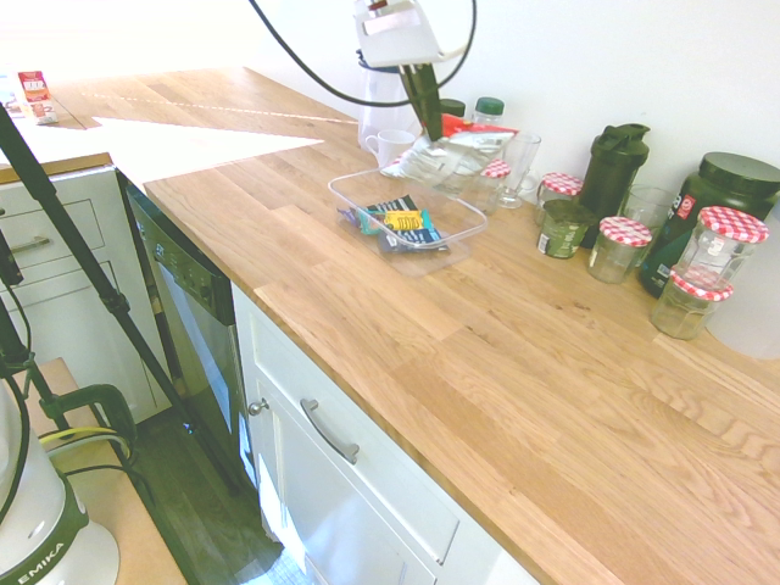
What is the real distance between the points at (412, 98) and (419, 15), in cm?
13.2
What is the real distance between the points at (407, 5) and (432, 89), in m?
0.108
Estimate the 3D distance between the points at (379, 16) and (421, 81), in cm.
8.7
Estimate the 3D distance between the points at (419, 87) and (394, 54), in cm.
4.9
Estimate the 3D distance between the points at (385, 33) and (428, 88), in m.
0.079
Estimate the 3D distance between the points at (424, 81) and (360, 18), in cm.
12.2
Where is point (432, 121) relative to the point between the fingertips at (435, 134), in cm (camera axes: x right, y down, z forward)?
-0.7, -1.0, -2.1
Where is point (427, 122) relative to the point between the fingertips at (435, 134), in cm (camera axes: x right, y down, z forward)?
-1.3, -0.8, -2.3
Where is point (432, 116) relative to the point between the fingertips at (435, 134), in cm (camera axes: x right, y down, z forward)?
-0.7, -1.5, -2.4
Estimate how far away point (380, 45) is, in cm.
58.5
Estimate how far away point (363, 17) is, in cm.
58.5
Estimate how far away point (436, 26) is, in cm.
47.2
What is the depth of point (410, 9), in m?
0.495
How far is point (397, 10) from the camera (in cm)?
51.6
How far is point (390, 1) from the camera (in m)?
0.495
